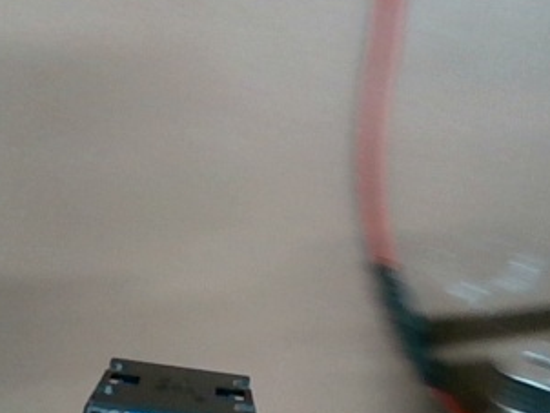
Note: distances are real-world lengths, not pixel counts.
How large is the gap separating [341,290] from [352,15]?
103 mm

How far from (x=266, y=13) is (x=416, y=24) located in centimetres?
5.3

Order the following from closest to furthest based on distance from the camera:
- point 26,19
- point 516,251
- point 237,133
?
point 26,19 < point 237,133 < point 516,251

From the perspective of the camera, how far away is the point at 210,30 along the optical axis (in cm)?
24.4

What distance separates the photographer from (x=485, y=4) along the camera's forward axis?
0.26m

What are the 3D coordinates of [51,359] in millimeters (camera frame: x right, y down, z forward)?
(-89, 61, 270)

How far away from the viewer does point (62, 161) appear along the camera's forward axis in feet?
0.82

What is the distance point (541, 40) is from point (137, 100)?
145mm

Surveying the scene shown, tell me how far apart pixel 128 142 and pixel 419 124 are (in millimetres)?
106

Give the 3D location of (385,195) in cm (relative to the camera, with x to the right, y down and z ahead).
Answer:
(4.1, -0.4, 27.2)

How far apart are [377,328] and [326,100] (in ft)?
0.31

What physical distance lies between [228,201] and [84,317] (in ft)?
0.24

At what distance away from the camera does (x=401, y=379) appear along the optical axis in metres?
0.30

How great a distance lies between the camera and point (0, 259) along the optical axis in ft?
0.84

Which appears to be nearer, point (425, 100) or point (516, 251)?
point (425, 100)

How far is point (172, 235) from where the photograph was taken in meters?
0.26

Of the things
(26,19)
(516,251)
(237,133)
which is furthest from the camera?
(516,251)

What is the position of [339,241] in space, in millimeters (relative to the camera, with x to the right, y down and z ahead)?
(24, 14, 274)

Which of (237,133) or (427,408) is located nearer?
(237,133)

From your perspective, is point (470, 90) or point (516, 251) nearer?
point (470, 90)

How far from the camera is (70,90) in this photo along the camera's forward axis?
0.24 metres

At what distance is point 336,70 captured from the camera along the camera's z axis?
25.5cm

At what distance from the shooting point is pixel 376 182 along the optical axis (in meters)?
0.27
